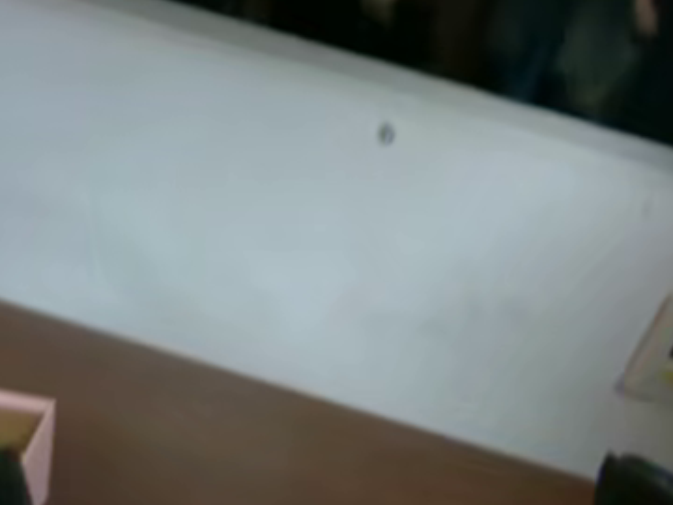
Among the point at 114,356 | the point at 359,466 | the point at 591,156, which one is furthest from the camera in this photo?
the point at 114,356

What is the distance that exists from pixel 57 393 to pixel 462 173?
1.586 feet

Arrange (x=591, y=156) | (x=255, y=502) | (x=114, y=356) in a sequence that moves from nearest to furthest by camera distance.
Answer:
(x=255, y=502) < (x=591, y=156) < (x=114, y=356)

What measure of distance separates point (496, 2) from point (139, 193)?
421 millimetres

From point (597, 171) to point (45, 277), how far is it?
640 millimetres

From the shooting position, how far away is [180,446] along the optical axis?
24.05 inches

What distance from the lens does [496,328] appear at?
695 millimetres

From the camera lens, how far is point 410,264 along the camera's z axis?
0.677 m

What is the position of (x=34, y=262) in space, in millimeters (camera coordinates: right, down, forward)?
(-367, 12, 725)

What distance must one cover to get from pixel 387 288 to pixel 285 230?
13.3cm

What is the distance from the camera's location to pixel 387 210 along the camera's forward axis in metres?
0.657

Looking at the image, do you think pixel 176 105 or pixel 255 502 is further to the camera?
pixel 176 105

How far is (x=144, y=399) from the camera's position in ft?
2.154

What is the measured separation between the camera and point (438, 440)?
0.739 m

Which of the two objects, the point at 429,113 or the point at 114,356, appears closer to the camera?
the point at 429,113

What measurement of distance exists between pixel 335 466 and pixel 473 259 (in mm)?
269

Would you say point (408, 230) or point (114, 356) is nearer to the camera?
point (408, 230)

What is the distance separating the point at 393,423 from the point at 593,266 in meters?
0.296

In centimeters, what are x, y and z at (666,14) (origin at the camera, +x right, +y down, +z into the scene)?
(29.6, -21.4, 55.0)

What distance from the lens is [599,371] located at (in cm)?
70.2

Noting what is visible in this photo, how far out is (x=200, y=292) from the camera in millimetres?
716

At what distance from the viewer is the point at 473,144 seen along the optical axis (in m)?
0.622

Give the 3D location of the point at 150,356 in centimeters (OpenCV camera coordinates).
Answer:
(-22.5, 12.5, 72.7)
